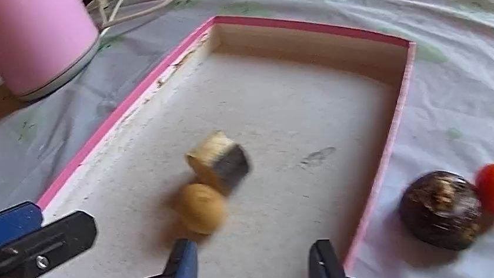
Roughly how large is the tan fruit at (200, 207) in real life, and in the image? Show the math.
Real size ~ 3.1 cm
Edge pixels: (194, 183), (208, 236)
Size in the image = sqrt((208 - 194)**2 + (236 - 183)**2) = 55 px
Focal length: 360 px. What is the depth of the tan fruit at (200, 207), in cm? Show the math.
Depth = focal length * real size / size in the image = 360 * 3.1 / 55 = 20.3 cm
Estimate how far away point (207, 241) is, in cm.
20.3
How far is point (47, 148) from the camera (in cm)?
30.2
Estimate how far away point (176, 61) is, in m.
0.30
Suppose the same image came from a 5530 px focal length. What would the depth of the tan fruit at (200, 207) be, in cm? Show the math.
Depth = focal length * real size / size in the image = 5530 * 3.1 / 55 = 311.7 cm
